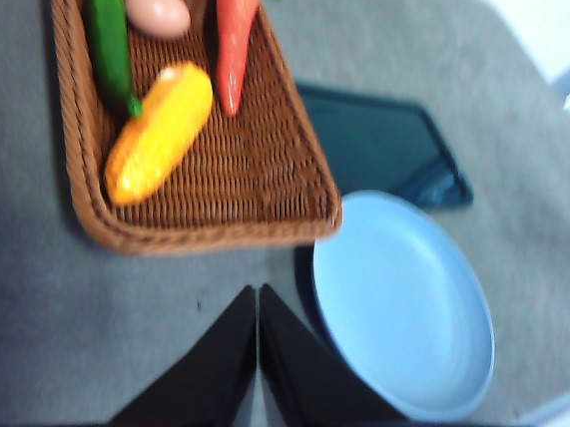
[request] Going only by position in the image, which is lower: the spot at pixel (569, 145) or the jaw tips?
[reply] The jaw tips
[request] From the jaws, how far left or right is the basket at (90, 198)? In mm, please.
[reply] Left by 95 mm
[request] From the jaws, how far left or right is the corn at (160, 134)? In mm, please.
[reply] Left by 68 mm
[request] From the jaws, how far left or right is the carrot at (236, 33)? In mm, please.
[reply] Left by 21 mm
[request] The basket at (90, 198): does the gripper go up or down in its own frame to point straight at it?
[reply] Down
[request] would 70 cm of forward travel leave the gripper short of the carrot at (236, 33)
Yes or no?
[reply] No
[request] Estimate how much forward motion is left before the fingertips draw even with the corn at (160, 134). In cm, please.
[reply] 19.8 cm
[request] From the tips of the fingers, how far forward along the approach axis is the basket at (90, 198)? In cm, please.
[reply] 13.2 cm
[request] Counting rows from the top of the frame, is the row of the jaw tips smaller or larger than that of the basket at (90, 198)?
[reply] Larger
